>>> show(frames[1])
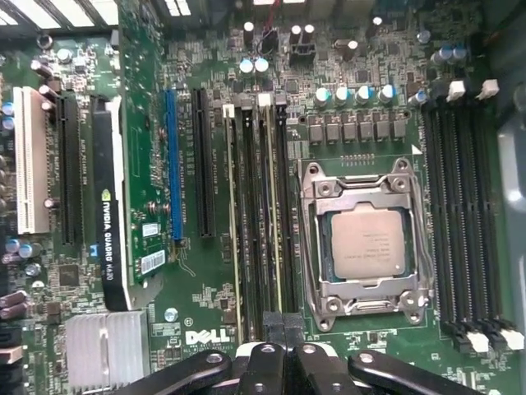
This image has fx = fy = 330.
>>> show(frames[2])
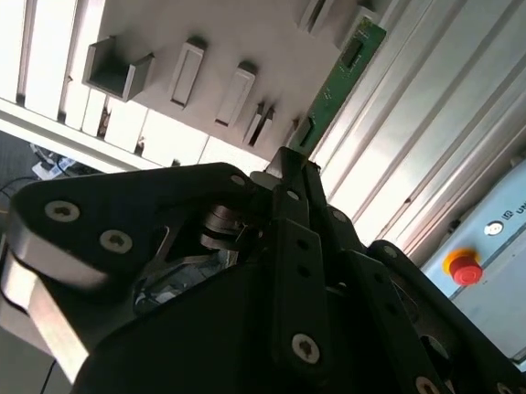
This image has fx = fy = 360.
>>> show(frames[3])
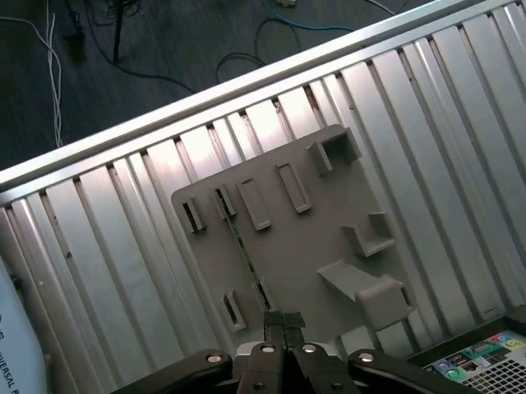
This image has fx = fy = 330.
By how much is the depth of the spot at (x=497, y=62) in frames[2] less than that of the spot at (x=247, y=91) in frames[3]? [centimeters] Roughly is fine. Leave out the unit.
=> 7
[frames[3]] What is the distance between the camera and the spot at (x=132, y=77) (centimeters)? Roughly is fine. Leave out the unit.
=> 121
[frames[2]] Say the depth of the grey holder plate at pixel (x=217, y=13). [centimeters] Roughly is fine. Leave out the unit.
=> 29
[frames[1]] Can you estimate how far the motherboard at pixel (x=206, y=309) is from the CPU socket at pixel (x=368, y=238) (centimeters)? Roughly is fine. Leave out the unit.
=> 11
